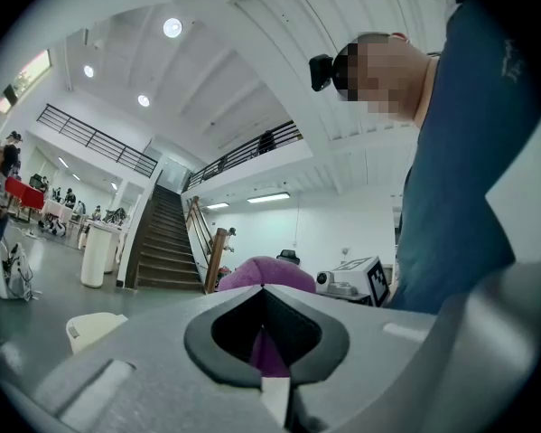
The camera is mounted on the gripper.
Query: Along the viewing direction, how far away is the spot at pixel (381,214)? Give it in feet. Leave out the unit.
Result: 7.2
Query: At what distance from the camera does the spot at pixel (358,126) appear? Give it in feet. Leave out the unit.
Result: 4.8
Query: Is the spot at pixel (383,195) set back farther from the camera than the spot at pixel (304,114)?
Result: yes
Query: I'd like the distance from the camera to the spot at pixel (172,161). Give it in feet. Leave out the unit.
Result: 18.5
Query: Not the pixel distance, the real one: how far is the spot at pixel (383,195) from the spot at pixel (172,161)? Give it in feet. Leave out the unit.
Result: 27.0
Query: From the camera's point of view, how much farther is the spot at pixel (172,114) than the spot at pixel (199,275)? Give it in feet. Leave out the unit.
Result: 6.3
